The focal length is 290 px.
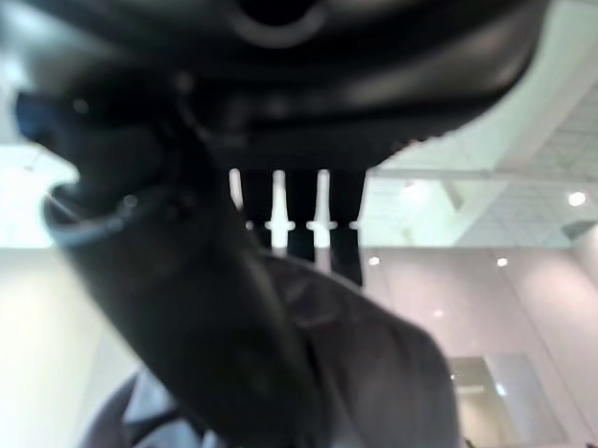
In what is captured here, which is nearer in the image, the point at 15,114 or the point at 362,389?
the point at 15,114

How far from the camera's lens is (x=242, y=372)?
0.222ft

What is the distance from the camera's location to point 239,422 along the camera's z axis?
2.78 inches

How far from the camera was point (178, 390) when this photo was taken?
6.5 cm

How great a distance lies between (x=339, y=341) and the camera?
0.261 ft

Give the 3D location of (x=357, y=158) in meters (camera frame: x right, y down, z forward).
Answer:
(0.016, -0.017, 0.078)

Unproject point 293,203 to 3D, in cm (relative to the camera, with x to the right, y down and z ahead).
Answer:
(-0.2, -0.8, 11.8)

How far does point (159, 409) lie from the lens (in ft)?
0.26

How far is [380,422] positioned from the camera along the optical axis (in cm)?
7.8

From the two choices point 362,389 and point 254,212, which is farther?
point 254,212

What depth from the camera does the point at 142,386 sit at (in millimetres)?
83

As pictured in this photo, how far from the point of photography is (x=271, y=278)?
7.1cm

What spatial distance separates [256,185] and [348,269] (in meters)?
0.05

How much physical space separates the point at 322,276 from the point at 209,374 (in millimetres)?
41

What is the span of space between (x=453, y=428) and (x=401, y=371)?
28 mm

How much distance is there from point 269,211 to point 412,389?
80 mm

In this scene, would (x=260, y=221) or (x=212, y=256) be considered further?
(x=260, y=221)
